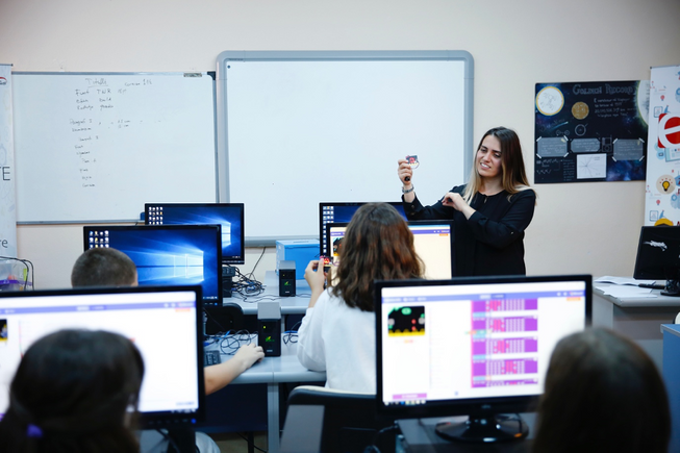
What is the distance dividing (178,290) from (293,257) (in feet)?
6.44

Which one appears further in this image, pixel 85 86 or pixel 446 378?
pixel 85 86

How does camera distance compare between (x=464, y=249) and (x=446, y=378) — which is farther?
(x=464, y=249)

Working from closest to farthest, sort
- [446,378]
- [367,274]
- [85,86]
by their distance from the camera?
[446,378] < [367,274] < [85,86]

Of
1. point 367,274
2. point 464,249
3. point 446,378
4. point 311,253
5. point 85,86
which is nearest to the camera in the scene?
point 446,378

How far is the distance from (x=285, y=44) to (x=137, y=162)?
147cm

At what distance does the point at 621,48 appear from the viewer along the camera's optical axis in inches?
168

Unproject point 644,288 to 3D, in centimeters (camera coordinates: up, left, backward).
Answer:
(-38, -186, -317)

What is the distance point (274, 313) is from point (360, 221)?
0.63 m

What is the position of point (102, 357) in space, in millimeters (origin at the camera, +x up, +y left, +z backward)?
(-183, 331, -721)

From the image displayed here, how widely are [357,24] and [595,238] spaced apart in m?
2.65

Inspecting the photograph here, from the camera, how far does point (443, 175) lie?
4230 millimetres

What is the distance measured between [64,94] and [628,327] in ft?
13.7

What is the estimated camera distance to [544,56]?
421 centimetres

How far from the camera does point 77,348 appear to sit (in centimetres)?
71

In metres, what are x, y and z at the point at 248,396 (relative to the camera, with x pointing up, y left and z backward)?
(-0.91, 0.49, -2.76)

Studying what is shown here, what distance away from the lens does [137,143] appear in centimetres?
401

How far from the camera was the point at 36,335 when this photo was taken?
1227 millimetres

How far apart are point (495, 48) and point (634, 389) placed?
3.97 m

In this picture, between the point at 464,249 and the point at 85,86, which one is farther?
the point at 85,86

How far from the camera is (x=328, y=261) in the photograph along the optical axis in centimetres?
250

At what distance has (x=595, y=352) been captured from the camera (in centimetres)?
69

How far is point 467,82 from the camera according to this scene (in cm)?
414
